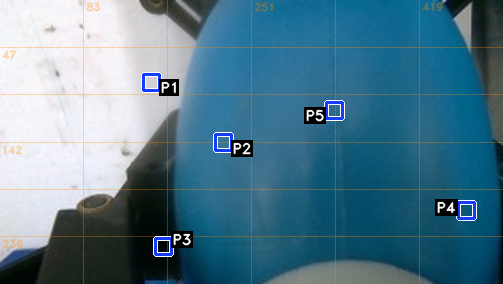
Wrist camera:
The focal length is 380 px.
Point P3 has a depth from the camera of three inches.
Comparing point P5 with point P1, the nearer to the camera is point P5.
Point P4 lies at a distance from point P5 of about one inch.
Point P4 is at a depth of two inches.
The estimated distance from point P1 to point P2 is nine inches.
